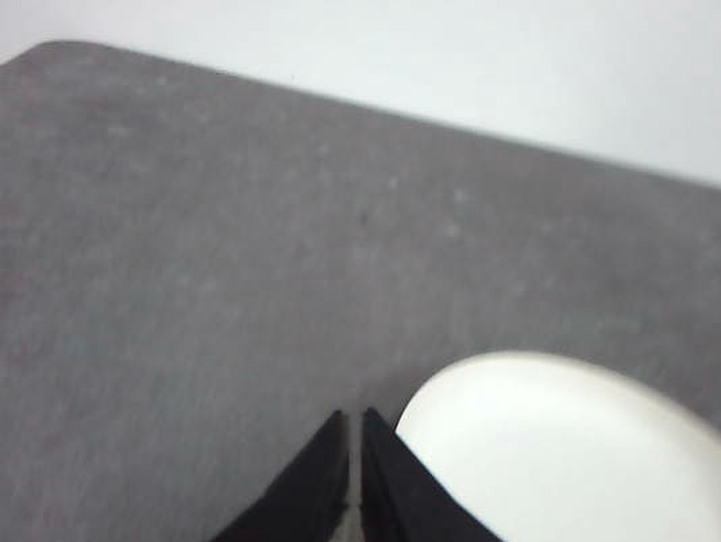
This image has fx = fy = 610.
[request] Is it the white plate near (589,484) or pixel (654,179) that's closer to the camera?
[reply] The white plate near (589,484).
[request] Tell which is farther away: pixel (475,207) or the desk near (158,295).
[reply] Pixel (475,207).
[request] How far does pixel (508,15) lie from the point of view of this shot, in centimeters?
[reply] Around 68.2 cm.
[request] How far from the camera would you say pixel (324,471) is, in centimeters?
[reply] Around 9.4 cm.
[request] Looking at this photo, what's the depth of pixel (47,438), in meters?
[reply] Around 0.260 m.
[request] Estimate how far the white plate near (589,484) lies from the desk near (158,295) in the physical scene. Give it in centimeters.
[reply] Around 25.6 cm.
